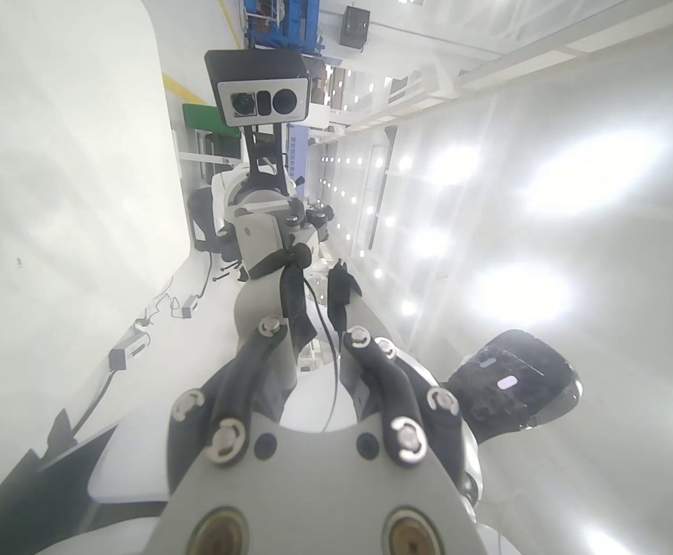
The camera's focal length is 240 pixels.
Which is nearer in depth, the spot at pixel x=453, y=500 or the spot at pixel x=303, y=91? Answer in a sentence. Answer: Between the spot at pixel x=453, y=500 and the spot at pixel x=303, y=91, the one more in the foreground is the spot at pixel x=453, y=500.
